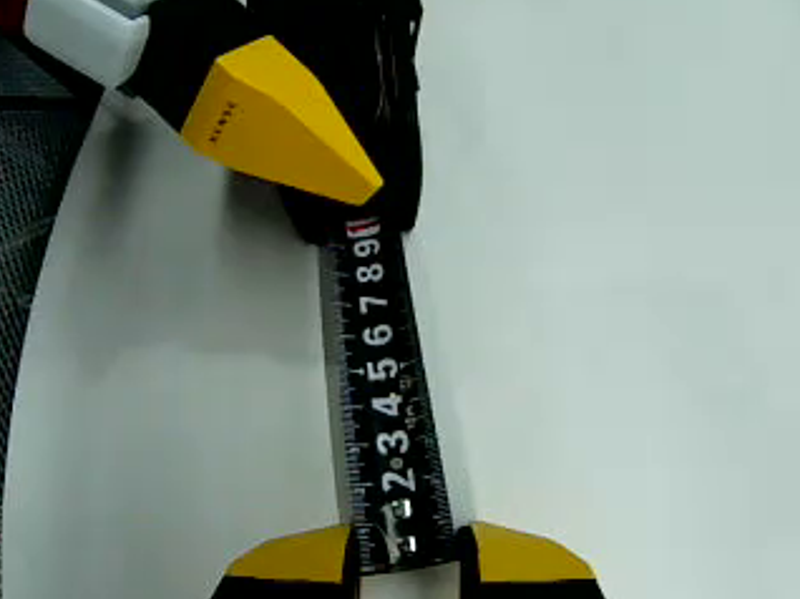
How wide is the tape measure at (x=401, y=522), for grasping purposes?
2.1 cm
